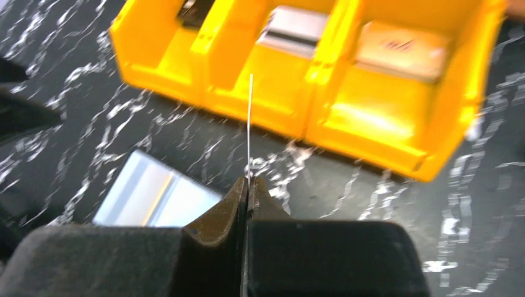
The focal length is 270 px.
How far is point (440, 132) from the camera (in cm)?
22.9
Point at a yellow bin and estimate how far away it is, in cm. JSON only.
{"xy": [392, 120], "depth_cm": 28.2}
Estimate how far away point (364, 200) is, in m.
0.269
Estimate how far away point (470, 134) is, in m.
0.265
